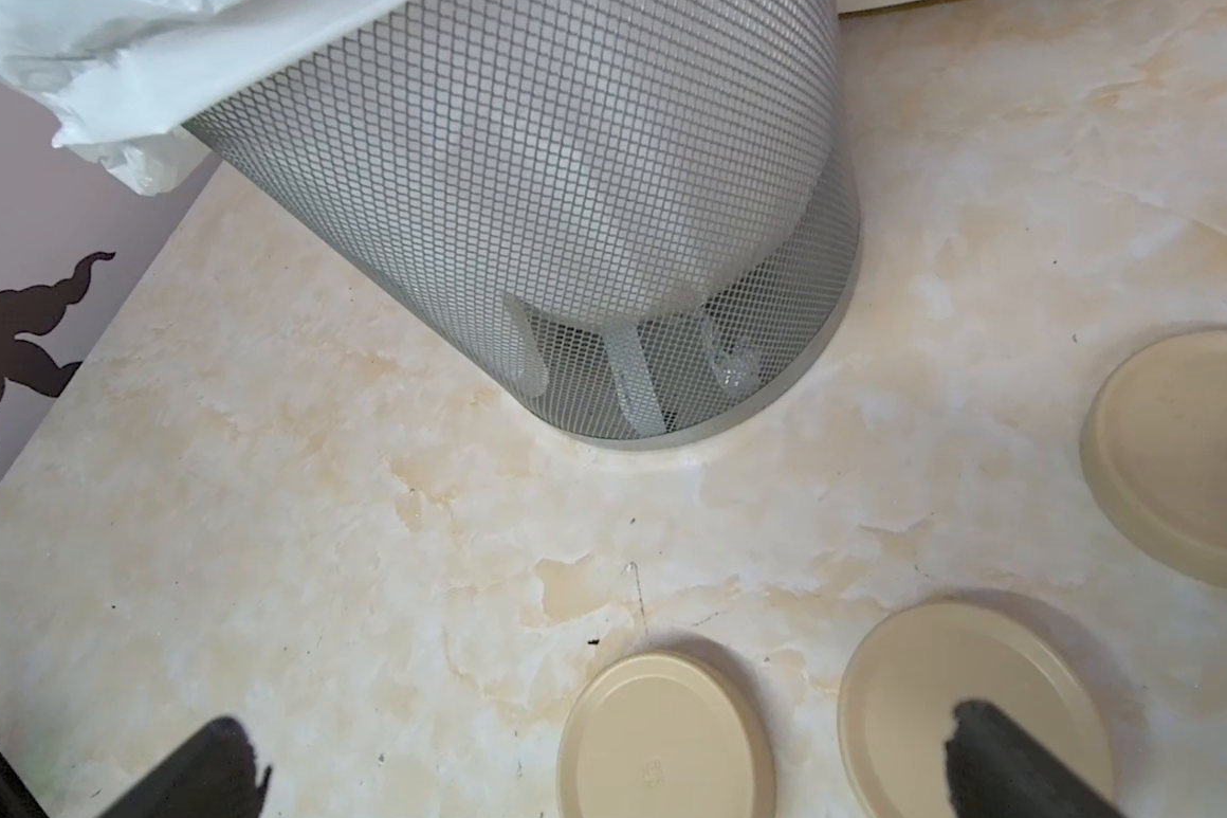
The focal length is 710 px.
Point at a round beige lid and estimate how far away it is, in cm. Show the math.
Pixel: (665, 775)
Endpoints: (557, 785), (773, 785)
Size in pixels = 773 - 557 = 216 px
Physical size ≈ 8.9 cm
Distance from the camera = focal length · physical size / size in pixels = 710 · 8.9 / 216 = 29.3 cm
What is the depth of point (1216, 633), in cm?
23.5
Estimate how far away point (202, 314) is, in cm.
59.6
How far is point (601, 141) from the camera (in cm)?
20.4
